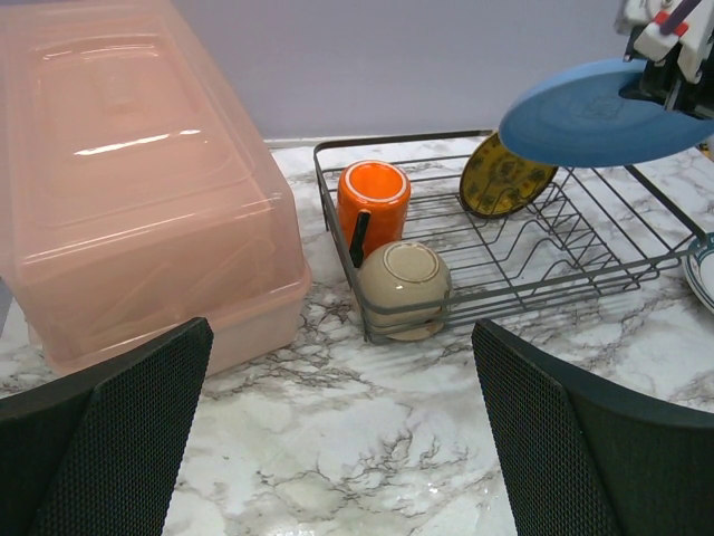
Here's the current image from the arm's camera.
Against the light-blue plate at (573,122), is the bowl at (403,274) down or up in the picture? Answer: Down
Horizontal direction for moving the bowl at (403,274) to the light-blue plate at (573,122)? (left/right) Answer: Right
